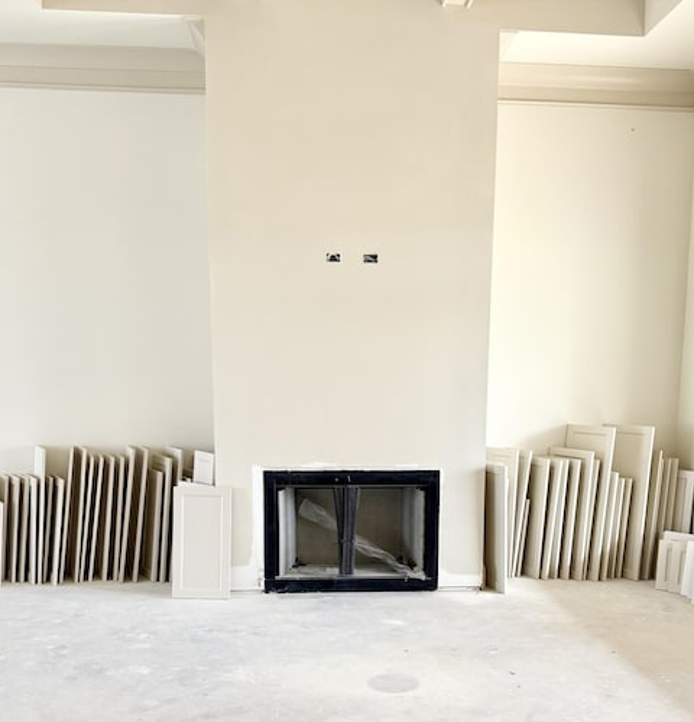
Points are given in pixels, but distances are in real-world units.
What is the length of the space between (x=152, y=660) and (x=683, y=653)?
240 cm

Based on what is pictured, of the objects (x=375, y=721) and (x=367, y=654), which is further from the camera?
(x=367, y=654)

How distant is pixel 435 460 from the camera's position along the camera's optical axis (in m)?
3.86

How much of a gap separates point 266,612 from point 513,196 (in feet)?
9.62

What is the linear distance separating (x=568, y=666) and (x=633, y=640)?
486 millimetres

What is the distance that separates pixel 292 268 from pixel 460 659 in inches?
85.1

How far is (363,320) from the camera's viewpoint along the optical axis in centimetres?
382

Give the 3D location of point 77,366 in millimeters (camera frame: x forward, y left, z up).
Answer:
(4295, 1666, -37)

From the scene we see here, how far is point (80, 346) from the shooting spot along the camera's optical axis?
429cm

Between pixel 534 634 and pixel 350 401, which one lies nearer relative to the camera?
pixel 534 634

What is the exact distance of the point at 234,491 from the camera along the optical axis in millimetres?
3830

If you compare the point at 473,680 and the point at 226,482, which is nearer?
the point at 473,680

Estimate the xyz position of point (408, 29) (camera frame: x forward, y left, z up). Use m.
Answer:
(3.72, -0.34, 1.82)

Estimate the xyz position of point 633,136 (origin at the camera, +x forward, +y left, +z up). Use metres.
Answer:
(4.35, -1.87, 1.46)

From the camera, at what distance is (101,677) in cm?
284

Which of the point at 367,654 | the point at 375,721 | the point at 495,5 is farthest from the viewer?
the point at 495,5

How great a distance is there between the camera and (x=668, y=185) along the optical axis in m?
4.36

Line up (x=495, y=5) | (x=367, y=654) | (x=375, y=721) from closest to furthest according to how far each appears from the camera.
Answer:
(x=375, y=721) < (x=367, y=654) < (x=495, y=5)

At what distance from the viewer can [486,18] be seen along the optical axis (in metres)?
3.74

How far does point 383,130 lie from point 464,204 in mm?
604

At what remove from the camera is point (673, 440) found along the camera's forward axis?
4424 mm

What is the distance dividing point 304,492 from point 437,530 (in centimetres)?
83

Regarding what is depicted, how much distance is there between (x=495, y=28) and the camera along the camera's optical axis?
3.74 meters
